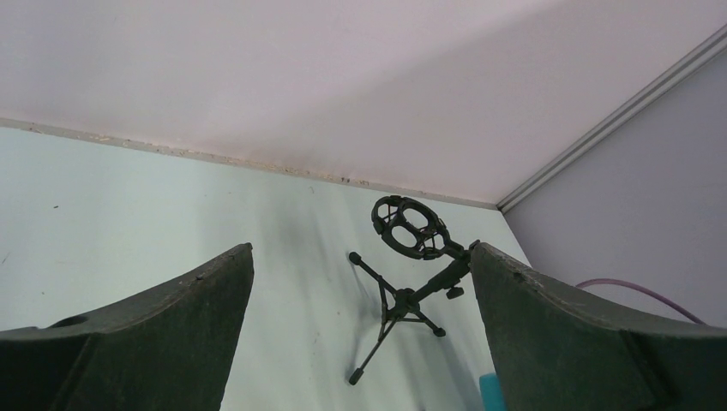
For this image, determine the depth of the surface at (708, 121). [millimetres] 709 mm, roughly.
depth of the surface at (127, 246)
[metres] The depth is 0.420 m.
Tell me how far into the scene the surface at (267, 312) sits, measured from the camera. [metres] It's 0.463 m away.
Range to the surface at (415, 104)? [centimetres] 62.2 cm or so.
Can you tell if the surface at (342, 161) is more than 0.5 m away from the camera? yes
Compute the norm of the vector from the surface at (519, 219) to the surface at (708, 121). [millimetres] Looks like 434 mm.
